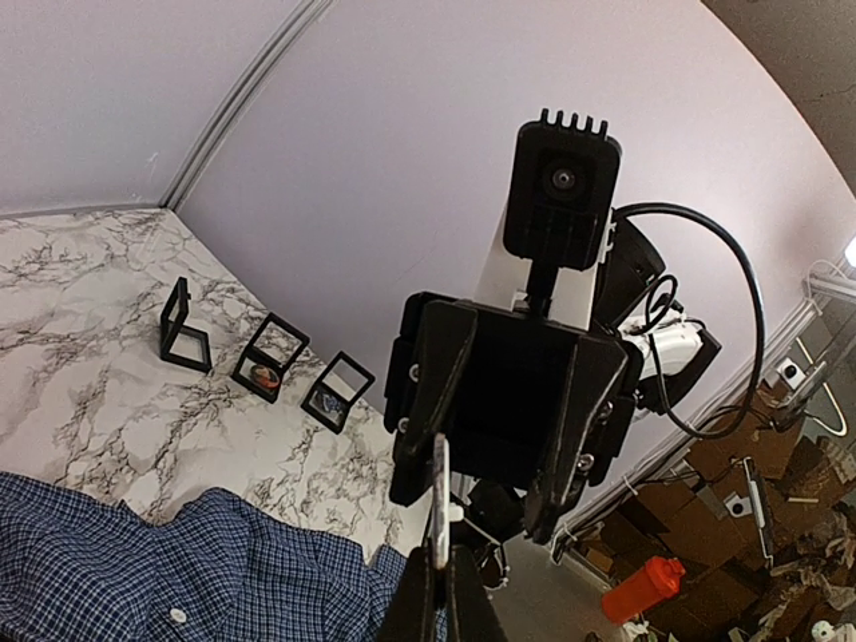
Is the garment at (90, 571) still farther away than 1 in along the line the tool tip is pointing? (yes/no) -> yes
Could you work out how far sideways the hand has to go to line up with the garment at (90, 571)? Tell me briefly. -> 7.7 in left to line up with the garment at (90, 571).
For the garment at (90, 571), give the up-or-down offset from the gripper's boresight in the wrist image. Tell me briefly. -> That's 4.3 in down, gripper frame.
